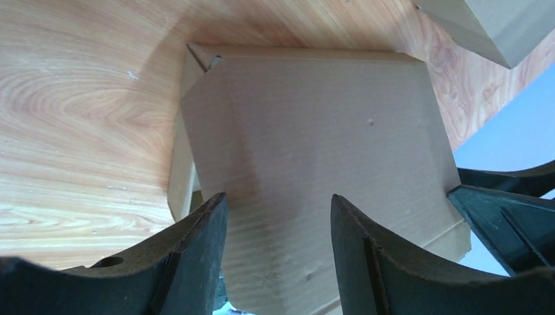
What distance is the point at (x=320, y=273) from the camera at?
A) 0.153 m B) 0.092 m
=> A
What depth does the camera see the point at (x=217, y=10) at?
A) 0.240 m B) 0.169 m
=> B
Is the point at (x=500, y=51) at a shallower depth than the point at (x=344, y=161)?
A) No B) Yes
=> A
